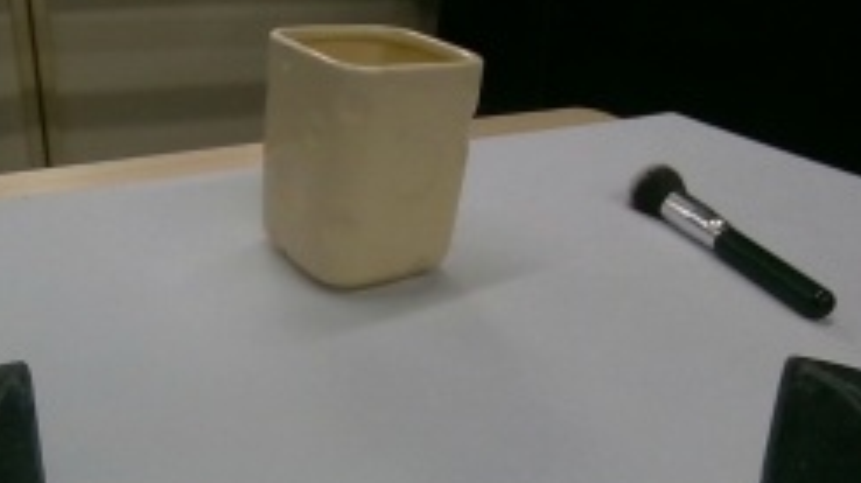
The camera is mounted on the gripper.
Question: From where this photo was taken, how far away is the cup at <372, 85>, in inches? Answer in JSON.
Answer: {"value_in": 12.4}

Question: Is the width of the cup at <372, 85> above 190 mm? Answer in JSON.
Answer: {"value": false}

